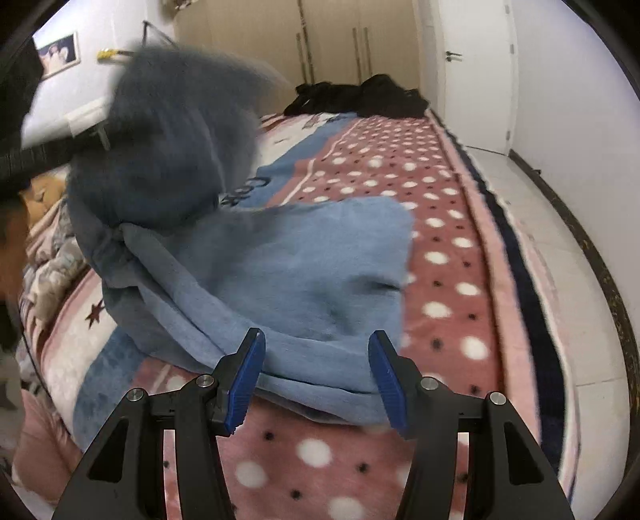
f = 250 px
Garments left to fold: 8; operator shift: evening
So which is further, pixel (335, 395) or pixel (371, 243)?
pixel (371, 243)
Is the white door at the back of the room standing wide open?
No, it's closed.
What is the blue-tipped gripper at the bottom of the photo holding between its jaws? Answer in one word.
Nothing
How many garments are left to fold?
8 garments
Depth to the pink polka-dot blanket located at (440, 240), please. Say it as you would aloud.
nine inches
Has the point located at (288, 272) got more than 3.2 inches of space between it and the camera? Answer yes or no.
yes
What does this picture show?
A black gripper with blue-tipped jaws is over a bed with a polka-dot cover, where a blue garment lies partly lifted, in a room with wardrobes and a white door.
